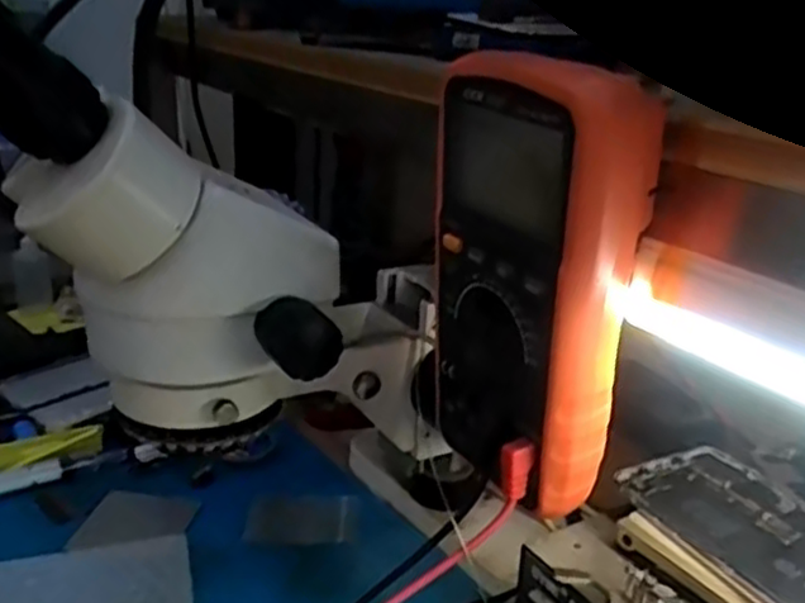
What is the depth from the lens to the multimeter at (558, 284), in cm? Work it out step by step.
Edge pixels: (599, 67), (529, 508)
True size across the line of sight ≈ 17.9 cm
Apparent size = √((599 - 529)² + (508 - 67)²) = 447 px
Focal length ≈ 820 px
Distance = focal length · true size / apparent size = 820 · 17.9 / 447 = 32.8 cm
